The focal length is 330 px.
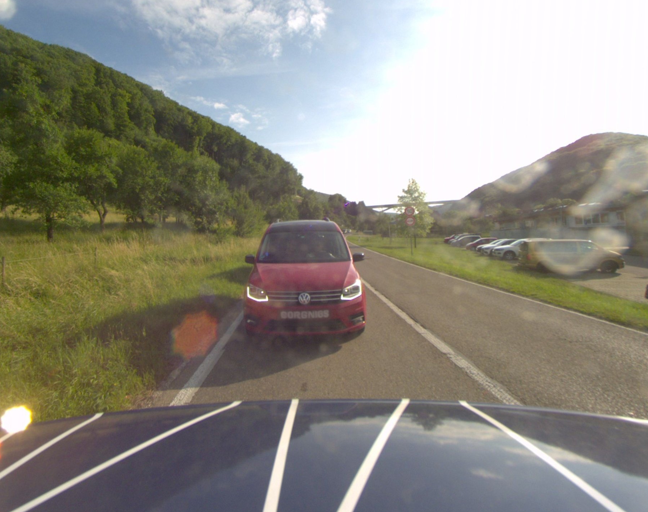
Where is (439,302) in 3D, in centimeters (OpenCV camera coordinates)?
(255, 104, 771)

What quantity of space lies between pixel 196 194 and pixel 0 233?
41.2ft

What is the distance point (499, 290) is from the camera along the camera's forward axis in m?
9.24

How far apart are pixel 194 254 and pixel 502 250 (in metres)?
24.8

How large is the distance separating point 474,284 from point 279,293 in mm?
7927

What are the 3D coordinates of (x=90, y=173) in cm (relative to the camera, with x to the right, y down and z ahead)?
(-1381, -483, 1784)

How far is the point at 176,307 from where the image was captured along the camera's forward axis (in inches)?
241

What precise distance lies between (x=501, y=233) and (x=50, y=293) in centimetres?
8183

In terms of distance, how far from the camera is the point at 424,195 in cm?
3748

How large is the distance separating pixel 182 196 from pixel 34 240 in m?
11.4

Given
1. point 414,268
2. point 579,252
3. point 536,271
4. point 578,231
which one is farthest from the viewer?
point 578,231

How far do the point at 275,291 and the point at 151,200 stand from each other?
24.0 m

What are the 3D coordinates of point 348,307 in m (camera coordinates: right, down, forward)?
(0.28, 0.65, 4.29)

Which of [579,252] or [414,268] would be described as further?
[579,252]

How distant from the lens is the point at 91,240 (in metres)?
17.8

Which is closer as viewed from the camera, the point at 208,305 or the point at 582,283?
the point at 208,305

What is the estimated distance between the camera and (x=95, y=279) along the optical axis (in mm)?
9702

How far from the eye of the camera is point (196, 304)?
6829mm

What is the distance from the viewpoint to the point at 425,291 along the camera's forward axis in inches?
366

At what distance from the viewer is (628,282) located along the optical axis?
17.4m

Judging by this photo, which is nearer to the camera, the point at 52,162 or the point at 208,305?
the point at 208,305

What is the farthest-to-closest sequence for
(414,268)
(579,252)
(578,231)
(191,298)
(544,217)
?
1. (544,217)
2. (578,231)
3. (579,252)
4. (414,268)
5. (191,298)

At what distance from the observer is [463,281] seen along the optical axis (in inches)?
435
